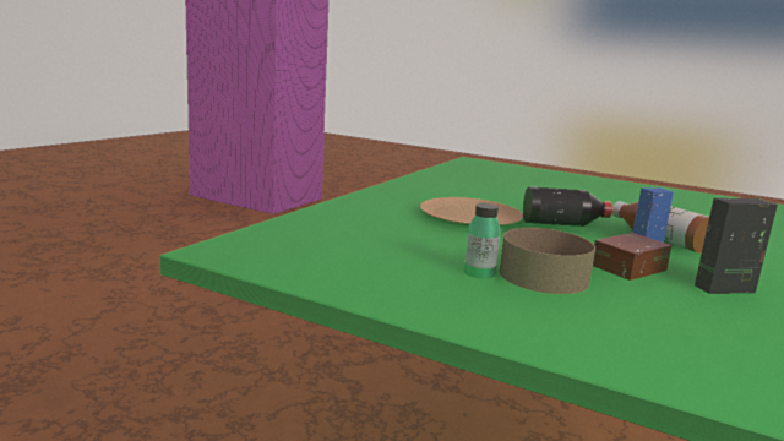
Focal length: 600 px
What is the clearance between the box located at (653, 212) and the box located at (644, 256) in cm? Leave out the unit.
6
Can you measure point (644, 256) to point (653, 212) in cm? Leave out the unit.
16
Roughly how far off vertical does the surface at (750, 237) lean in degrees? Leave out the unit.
0
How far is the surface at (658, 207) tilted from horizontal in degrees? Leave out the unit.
90
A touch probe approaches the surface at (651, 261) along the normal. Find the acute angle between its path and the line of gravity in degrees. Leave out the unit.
90
